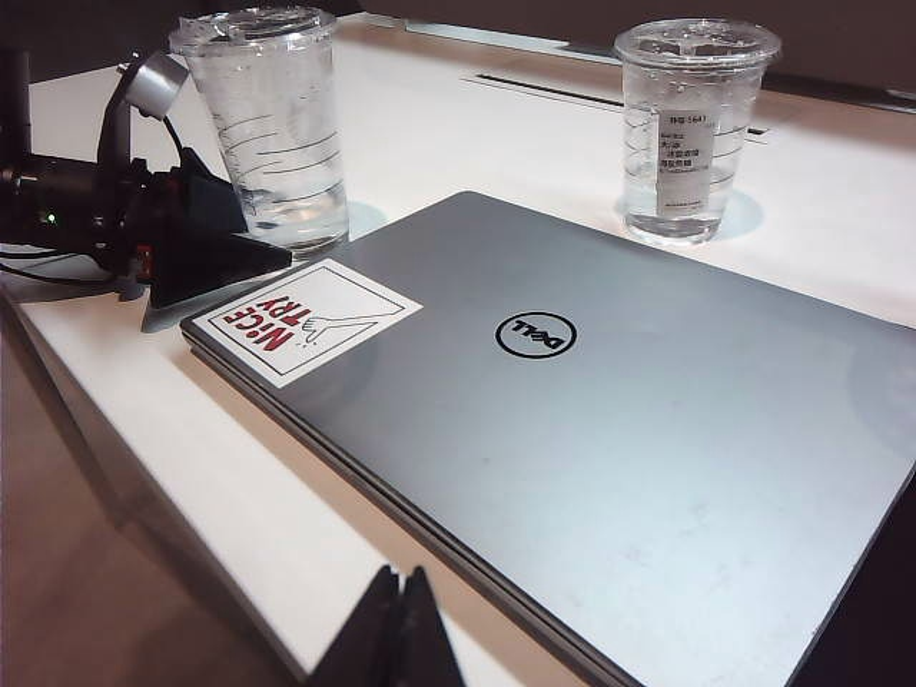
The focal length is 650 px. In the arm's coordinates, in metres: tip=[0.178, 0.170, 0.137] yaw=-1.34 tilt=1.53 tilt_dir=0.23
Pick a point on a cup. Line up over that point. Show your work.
Cup: at (692, 70)
Going straight down, the gripper lands: below the image
Error right in the image ≈ 0.126 m
Error up in the image ≈ 0.326 m
Image right, in the arm's axes = (cos(yaw), sin(yaw)) = (cos(-1.34), sin(-1.34)) = (0.229, -0.973)
Image up, in the arm's axes = (-sin(yaw), cos(yaw)) = (0.973, 0.229)
Move = error right × image right + error up × image up = 0.126 × (0.229, -0.973) + 0.326 × (0.973, 0.229) = (0.346, -0.048) m
New position = tip + move = (0.178, 0.170) + (0.346, -0.048) = (0.524, 0.122) m
Distance to move = √(0.346² + (-0.048)²) = 0.349 m
Lined up to begin with (within 0.02 m)? 0.349 ≥ 0.02, so no
